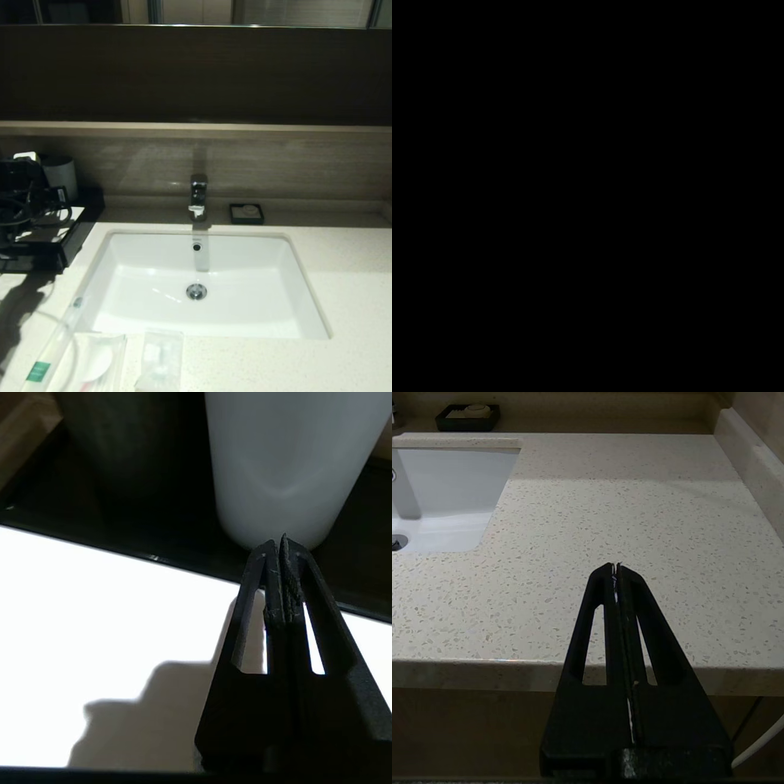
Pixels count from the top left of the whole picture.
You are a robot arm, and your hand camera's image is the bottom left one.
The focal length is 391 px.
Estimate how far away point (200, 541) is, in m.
0.186
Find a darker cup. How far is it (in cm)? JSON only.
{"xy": [120, 424], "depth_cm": 15.1}
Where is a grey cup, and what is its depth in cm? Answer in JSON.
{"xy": [282, 443], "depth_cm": 13.2}
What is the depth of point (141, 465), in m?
0.170
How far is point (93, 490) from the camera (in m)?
0.200
